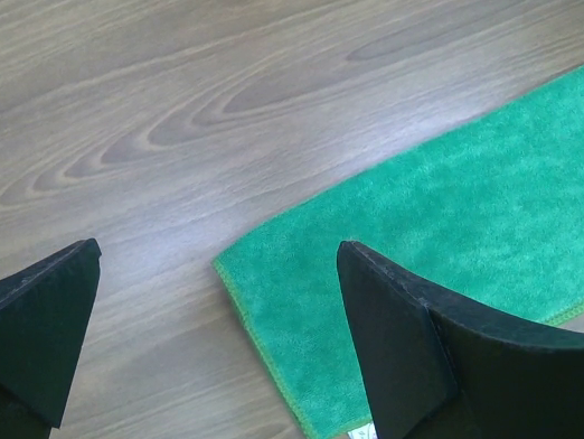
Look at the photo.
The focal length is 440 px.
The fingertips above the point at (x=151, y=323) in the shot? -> yes
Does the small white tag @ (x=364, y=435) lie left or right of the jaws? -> right
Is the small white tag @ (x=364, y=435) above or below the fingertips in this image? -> below
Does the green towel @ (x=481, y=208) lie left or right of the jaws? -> right
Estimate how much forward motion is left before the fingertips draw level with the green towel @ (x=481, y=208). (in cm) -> 9.9
